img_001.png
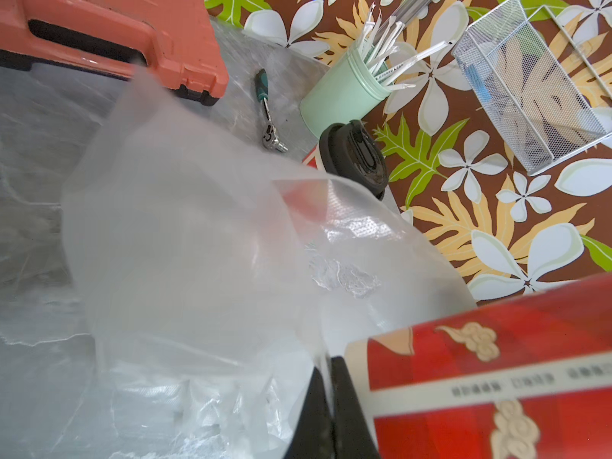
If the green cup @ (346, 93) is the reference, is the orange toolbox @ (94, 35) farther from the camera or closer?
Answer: closer
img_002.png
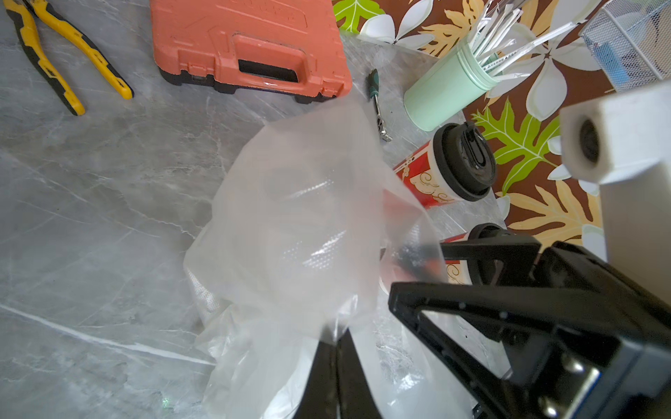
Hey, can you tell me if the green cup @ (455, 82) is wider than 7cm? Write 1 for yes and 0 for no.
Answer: 1
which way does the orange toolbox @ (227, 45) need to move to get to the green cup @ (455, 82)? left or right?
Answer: right
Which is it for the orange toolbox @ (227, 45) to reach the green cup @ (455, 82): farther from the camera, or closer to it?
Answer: farther
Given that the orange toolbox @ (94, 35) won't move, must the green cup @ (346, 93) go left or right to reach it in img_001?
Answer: left
